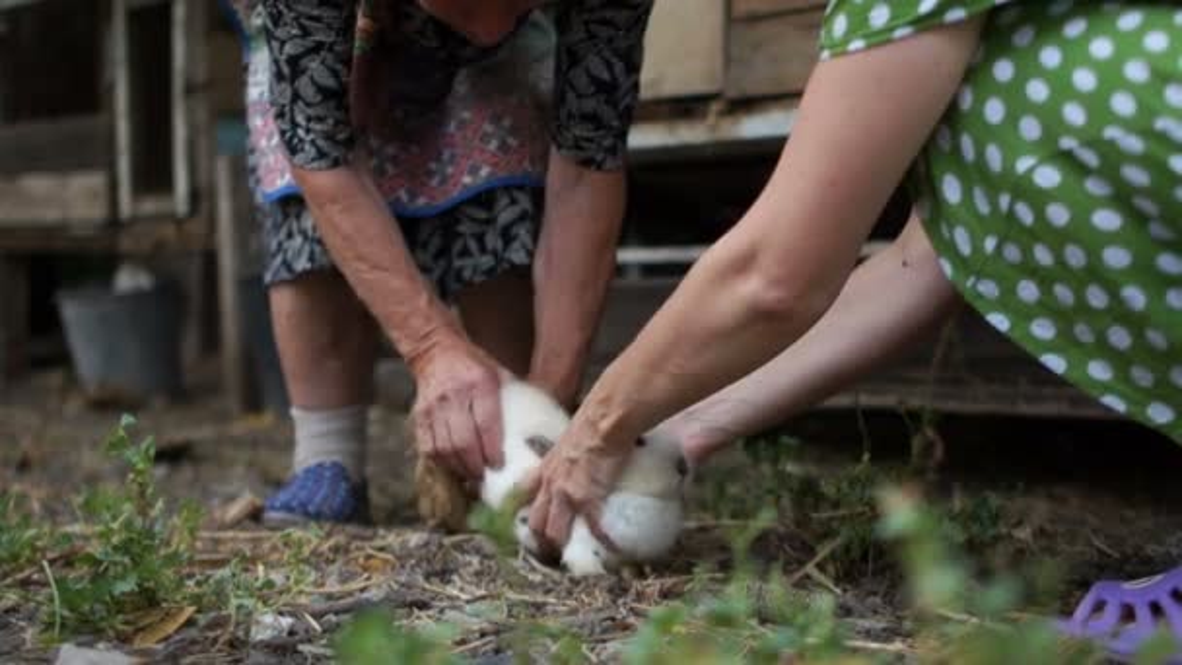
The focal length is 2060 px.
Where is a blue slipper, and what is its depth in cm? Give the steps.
Pixel: (317, 498)
Endpoints: (263, 508), (366, 492)
Size in pixels = √((366 − 263)² + (508 − 492)²) = 104 px
Physical size ≈ 15.3 cm
Distance = focal length × physical size ÷ size in pixels = 2060 × 15.3 ÷ 104 = 303.1 cm
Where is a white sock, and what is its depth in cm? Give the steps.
Pixel: (331, 438)
Endpoints: (296, 432), (364, 444)
Size in pixels = √((364 − 296)² + (444 − 432)²) = 69 px
Physical size ≈ 10.3 cm
Distance = focal length × physical size ÷ size in pixels = 2060 × 10.3 ÷ 69 = 307.5 cm
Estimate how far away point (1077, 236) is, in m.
2.180
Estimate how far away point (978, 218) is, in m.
2.241
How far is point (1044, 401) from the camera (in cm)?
330.9
